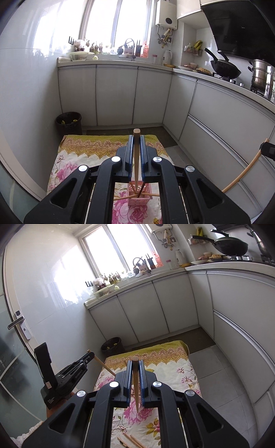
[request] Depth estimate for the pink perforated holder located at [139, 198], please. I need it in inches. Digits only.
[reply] 9.4
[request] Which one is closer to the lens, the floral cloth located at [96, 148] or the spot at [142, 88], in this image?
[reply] floral cloth located at [96, 148]
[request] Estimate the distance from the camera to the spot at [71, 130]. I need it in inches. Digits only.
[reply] 28.8
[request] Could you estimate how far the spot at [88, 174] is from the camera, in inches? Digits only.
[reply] 2.4
